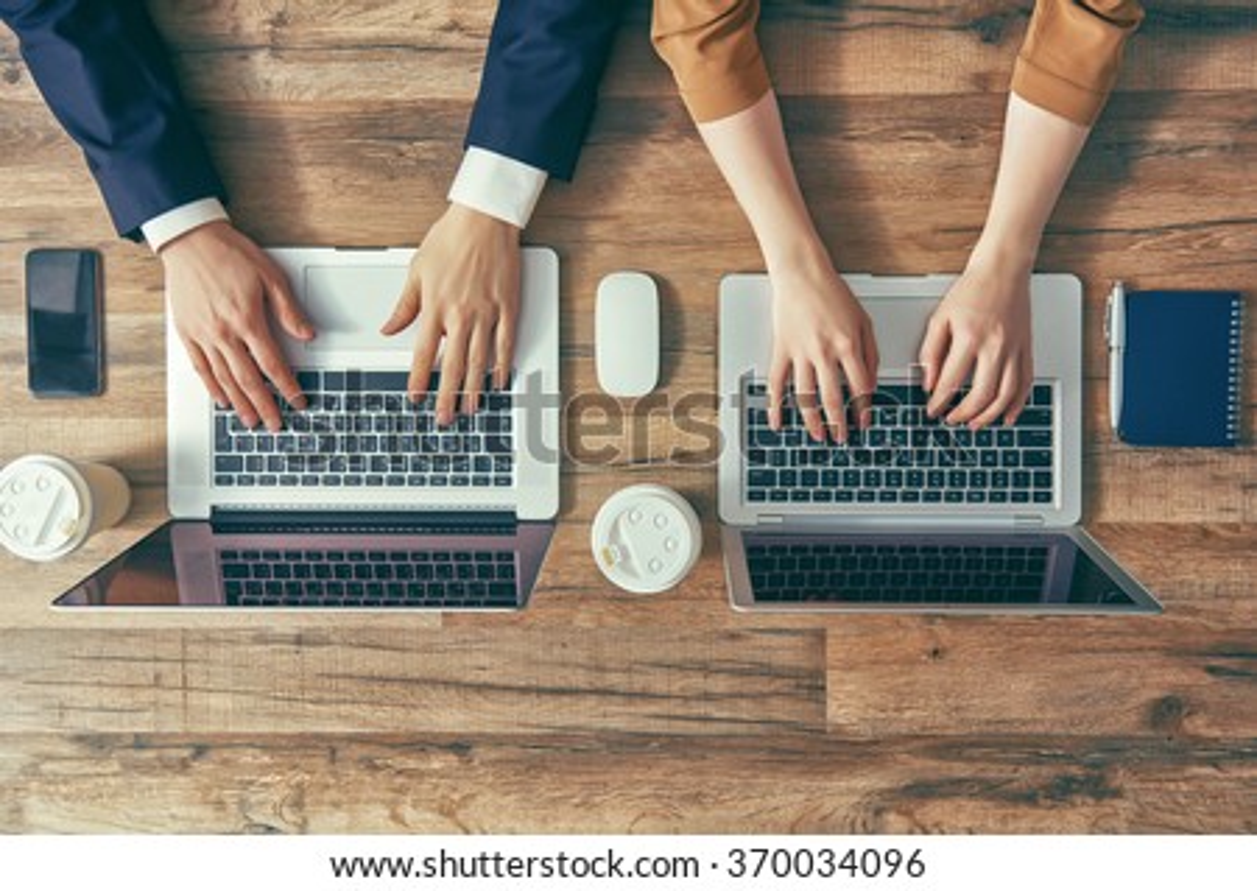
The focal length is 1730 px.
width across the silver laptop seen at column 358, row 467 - 0.3 meters
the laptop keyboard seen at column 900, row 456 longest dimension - 0.3 meters
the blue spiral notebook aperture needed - 0.1 meters
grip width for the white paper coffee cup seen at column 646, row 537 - 0.1 meters
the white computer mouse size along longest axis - 0.1 meters
